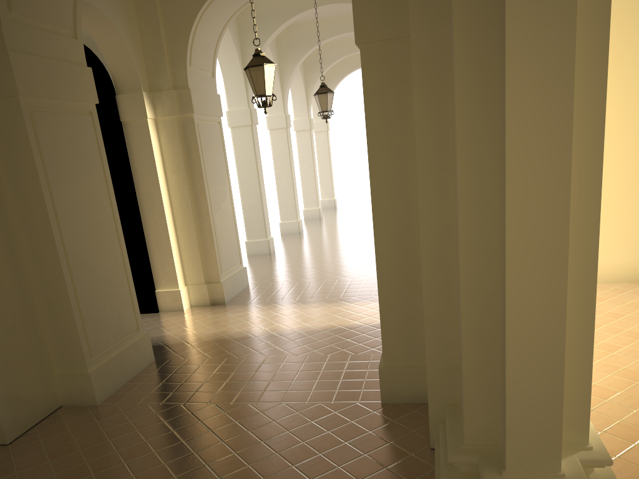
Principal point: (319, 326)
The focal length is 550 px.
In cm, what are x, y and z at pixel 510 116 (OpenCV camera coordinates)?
(105, -116, 301)

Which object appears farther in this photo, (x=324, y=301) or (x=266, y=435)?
(x=324, y=301)

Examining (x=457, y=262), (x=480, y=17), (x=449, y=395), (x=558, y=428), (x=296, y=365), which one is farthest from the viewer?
(x=296, y=365)

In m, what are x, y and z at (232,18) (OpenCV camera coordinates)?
(-1.67, -5.92, 10.49)

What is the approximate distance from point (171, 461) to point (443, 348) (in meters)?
2.79

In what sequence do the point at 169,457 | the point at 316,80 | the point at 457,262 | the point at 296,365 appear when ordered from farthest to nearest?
the point at 316,80
the point at 296,365
the point at 169,457
the point at 457,262

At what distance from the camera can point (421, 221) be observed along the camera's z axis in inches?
172

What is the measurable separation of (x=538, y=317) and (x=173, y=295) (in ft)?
27.7

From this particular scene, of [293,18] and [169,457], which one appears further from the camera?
[293,18]

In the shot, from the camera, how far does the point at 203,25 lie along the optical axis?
9.76 meters

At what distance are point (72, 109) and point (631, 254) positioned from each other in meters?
8.77

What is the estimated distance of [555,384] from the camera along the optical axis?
11.3 ft

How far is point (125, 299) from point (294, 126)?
16479 millimetres

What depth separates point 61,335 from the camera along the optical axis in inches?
259

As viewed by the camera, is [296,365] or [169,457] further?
[296,365]

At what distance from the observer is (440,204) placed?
4.30 metres

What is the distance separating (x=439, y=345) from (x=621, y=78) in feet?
21.7

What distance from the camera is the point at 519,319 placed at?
3.36 metres

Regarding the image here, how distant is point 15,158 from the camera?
19.5ft

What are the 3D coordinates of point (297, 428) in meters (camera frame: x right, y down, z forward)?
(-0.23, 1.05, 5.65)

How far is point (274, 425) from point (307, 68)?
1907cm

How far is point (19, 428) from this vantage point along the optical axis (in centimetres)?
615

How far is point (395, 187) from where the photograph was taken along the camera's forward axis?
5.29m
